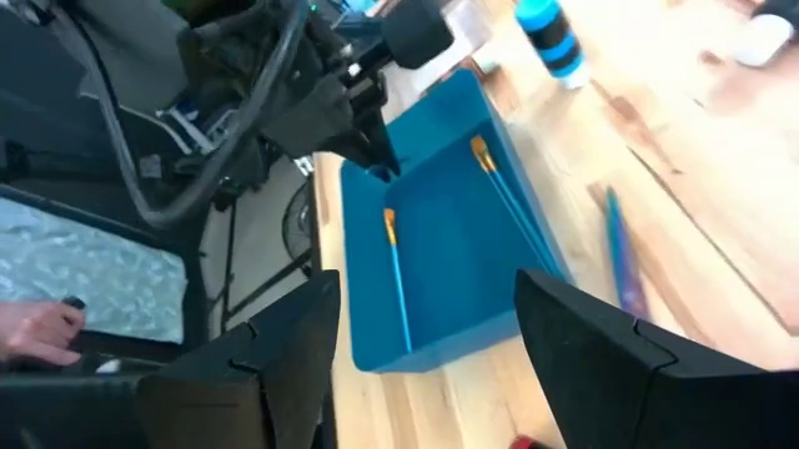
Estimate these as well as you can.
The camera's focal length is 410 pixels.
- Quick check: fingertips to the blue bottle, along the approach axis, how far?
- 10.6 inches
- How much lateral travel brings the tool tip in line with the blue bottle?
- 4.5 inches right
